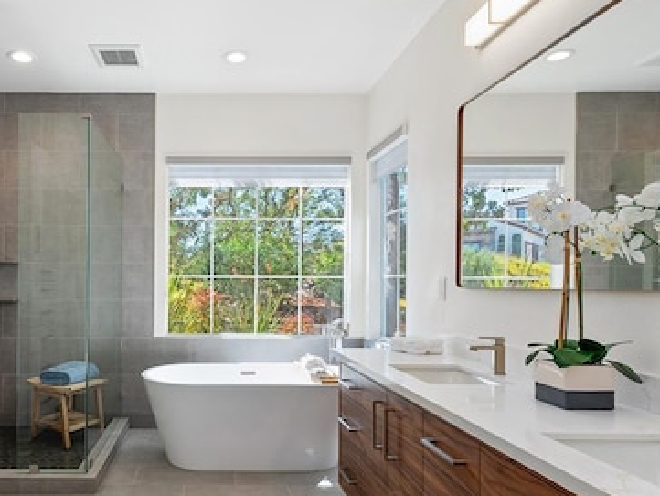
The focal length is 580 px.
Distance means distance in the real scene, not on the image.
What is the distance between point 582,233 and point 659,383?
47 cm

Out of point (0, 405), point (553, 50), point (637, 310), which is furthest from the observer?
point (0, 405)

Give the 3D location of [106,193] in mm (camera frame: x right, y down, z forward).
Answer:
(-1463, -356, 3676)

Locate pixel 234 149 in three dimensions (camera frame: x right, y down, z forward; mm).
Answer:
(-727, -737, 4343)

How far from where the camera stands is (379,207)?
14.2 feet

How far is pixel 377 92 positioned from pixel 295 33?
103cm

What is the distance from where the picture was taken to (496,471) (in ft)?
4.36

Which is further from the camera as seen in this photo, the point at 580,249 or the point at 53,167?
the point at 53,167

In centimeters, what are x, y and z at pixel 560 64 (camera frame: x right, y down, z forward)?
(75, -60, 203)

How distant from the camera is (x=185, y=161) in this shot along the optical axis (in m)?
4.30

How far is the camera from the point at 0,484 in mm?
2837

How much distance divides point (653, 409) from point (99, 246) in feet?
9.85

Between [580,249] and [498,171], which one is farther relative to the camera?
[498,171]

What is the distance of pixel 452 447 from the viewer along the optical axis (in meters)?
1.57

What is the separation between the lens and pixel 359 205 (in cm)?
443

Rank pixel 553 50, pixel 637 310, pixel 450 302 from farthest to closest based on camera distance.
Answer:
1. pixel 450 302
2. pixel 553 50
3. pixel 637 310

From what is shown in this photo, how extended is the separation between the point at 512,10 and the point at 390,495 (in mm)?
1856

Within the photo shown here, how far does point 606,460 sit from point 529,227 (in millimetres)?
1064

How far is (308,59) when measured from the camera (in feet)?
12.2

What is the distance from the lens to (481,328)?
259 centimetres

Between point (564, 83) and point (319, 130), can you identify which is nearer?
point (564, 83)

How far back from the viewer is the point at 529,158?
2.22 m

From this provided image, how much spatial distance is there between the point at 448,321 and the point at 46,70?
3.09 metres
